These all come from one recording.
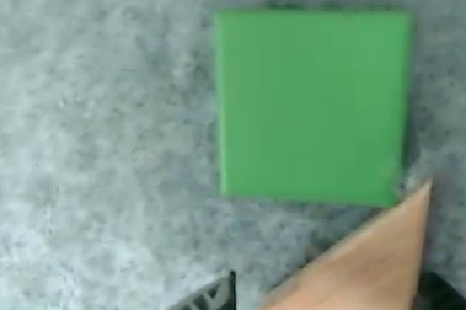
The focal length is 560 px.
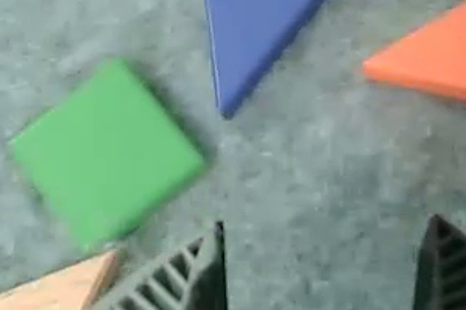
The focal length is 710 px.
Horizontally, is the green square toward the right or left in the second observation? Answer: left
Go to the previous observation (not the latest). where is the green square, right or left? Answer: right
